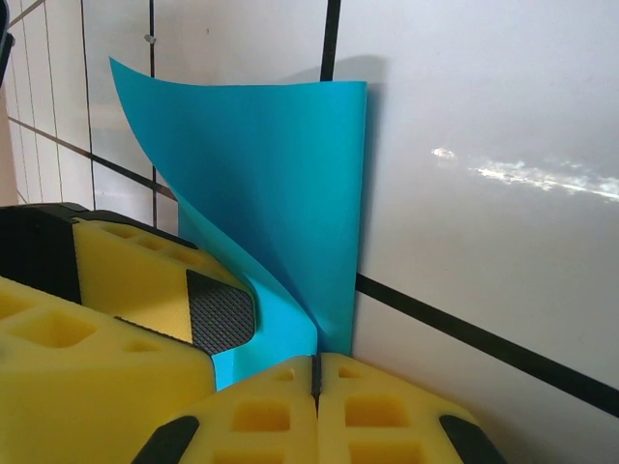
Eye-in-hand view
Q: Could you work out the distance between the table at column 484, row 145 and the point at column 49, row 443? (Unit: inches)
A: 3.3
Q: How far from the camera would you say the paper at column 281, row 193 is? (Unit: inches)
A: 3.7
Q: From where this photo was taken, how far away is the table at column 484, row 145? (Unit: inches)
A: 2.4
